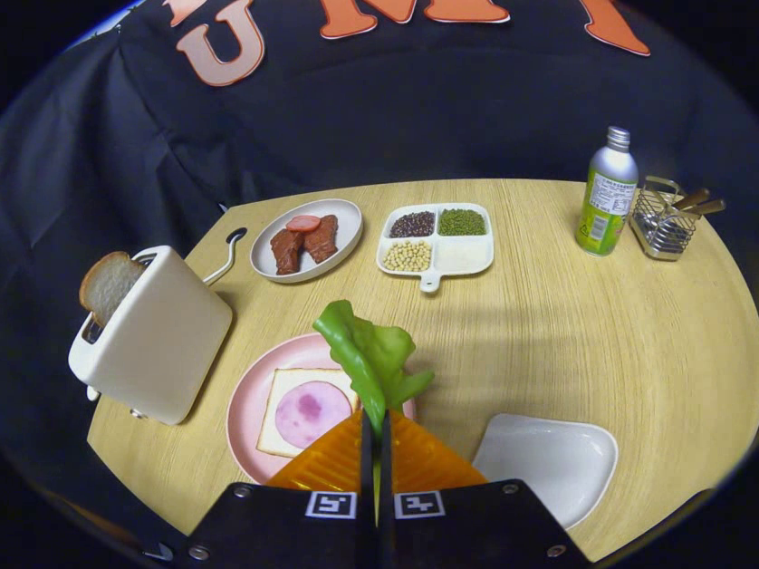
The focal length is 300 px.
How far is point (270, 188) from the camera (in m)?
0.864
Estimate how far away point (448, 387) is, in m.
0.277
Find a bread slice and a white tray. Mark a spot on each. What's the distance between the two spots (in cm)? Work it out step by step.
Bread slice: pixel (286, 377), depth ≈ 29.6 cm
White tray: pixel (447, 245), depth ≈ 39.4 cm
Gap in the image plane ≈ 26.1 cm
Depth gap = 39.4 − 29.6 = 9.8 cm
Distance = √(gap in the image plane² + depth gap²) = √(26.1² + 9.8²) = 27.9 cm
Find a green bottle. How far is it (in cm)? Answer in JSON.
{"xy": [612, 175], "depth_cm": 22.3}
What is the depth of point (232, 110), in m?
0.605
